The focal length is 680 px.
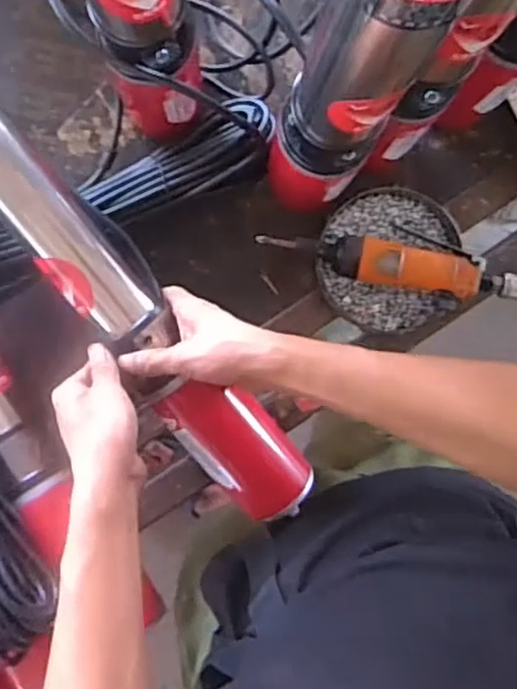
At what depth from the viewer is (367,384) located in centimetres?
48.6

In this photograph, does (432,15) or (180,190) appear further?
(180,190)

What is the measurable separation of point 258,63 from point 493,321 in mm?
1232

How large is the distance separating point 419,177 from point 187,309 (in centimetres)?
29.8

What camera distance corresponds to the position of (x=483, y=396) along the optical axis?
1.449 ft

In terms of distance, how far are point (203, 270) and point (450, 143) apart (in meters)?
0.28

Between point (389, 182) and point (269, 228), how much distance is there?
13.3cm

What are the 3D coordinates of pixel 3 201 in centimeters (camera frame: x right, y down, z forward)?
(-20.5, -11.6, 53.6)

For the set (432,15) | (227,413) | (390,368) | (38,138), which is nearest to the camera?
(432,15)

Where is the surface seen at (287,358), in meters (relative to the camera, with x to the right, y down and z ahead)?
(0.022, 0.010, 0.510)

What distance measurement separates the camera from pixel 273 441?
2.058 feet

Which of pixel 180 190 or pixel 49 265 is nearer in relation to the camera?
pixel 49 265

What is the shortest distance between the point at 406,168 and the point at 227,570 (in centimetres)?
42.7

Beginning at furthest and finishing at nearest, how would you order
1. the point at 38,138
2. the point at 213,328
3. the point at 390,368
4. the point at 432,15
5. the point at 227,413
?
1. the point at 38,138
2. the point at 227,413
3. the point at 213,328
4. the point at 390,368
5. the point at 432,15

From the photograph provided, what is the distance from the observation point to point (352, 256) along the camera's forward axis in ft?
2.04

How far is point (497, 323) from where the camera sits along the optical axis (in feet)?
5.62

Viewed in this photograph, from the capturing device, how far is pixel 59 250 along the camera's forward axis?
55.8cm

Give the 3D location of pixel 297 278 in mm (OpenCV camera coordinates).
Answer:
(40, -68, 688)

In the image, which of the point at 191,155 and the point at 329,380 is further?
the point at 191,155

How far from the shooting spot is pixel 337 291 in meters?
0.66

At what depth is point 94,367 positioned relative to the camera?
1.789ft

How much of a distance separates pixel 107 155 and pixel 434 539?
1.492 feet

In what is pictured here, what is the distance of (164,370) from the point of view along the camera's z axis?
550 millimetres
